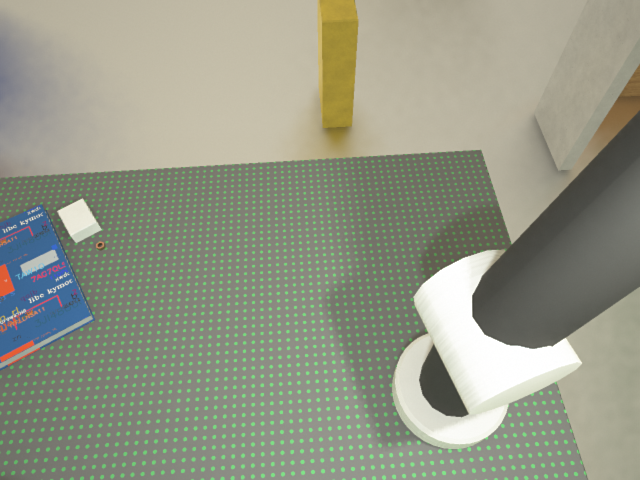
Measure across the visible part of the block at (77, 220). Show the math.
Physical size ≈ 3.4 cm
Edge pixels: (66, 227), (91, 214)
Size in the image = √((91 - 66)² + (227 - 214)²) = 28 px
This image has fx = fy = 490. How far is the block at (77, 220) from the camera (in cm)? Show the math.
Distance from the camera = focal length × physical size / size in the image = 490 × 3.4 / 28 = 59.5 cm
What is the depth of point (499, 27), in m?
2.109
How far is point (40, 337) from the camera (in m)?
0.543
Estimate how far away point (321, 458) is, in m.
0.487
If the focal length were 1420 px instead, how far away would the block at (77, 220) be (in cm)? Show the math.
Distance from the camera = focal length × physical size / size in the image = 1420 × 3.4 / 28 = 172.4 cm
